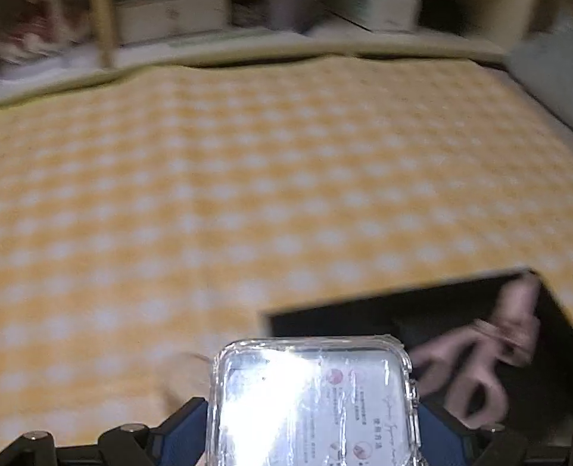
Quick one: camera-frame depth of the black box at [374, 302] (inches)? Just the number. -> 10.7
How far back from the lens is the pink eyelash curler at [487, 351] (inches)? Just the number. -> 9.4
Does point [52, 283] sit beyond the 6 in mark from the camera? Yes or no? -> Yes
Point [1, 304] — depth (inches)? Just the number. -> 12.2
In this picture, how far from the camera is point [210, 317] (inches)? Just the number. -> 12.8
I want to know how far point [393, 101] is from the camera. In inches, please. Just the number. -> 21.9
